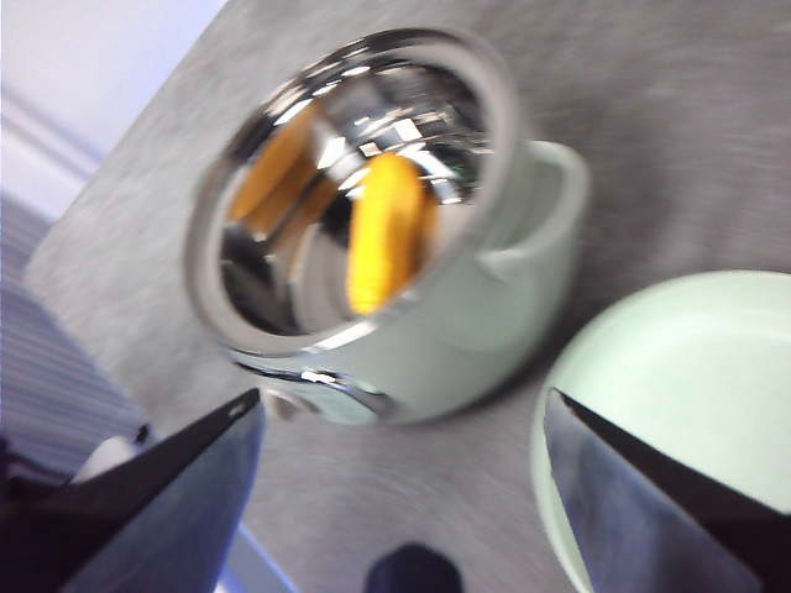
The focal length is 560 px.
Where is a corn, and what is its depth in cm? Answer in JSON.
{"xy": [382, 235], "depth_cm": 36.9}
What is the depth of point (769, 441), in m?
0.28
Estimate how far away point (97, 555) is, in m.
0.07
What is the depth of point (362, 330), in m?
0.27
